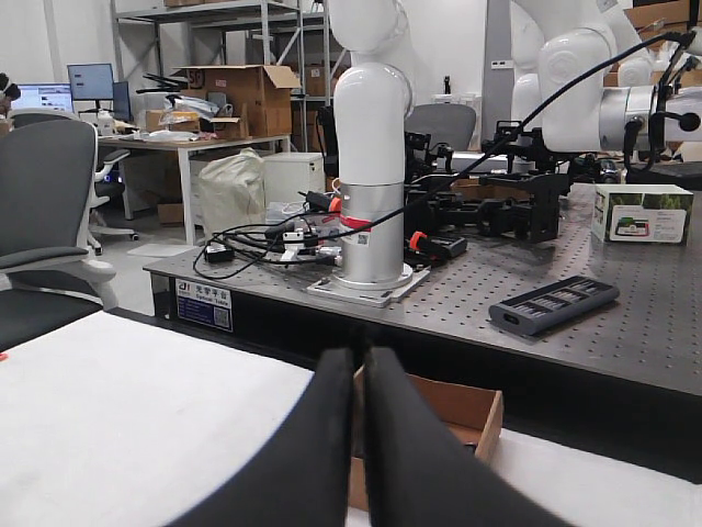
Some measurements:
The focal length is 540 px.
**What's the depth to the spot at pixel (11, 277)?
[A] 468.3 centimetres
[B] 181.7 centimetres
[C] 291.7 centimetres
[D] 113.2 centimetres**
[B] 181.7 centimetres

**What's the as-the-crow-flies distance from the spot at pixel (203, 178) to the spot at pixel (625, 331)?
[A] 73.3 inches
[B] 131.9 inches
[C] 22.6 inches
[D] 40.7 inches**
[B] 131.9 inches

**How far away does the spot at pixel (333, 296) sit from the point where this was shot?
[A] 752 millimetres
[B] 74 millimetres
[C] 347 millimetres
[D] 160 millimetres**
[A] 752 millimetres

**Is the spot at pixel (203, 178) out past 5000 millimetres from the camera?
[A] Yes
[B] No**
[B] No

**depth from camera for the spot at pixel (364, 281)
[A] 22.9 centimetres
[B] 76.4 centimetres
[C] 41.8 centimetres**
[B] 76.4 centimetres

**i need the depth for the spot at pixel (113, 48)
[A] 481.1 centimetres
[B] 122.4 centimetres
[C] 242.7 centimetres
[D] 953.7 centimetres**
[A] 481.1 centimetres

